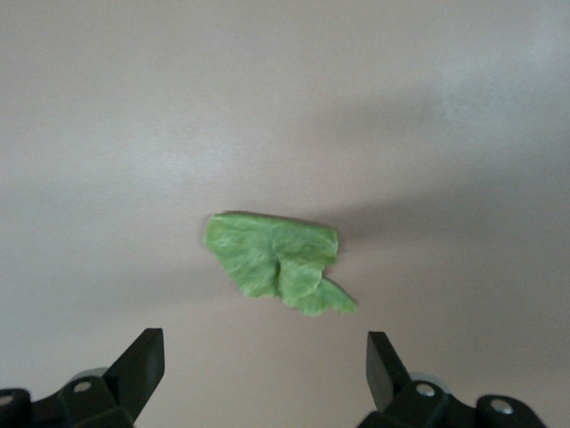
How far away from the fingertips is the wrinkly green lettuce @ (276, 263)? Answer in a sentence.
The Euclidean distance from the gripper fingertips to the wrinkly green lettuce @ (276, 263) is 14.5cm.
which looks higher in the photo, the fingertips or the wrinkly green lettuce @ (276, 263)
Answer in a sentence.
The wrinkly green lettuce @ (276, 263) is higher in the photo.
